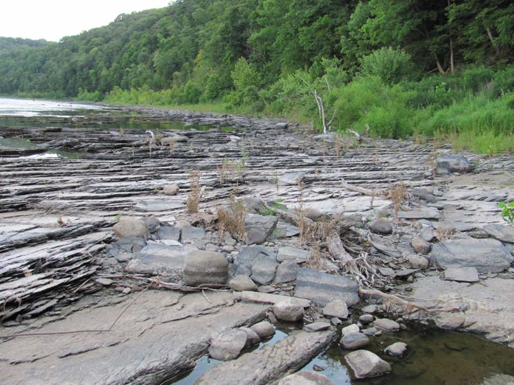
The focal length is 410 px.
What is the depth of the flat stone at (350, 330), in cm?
350.0
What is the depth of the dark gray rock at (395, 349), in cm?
328.5
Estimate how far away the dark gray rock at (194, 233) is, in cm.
530.9
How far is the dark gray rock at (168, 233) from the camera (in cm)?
525.4
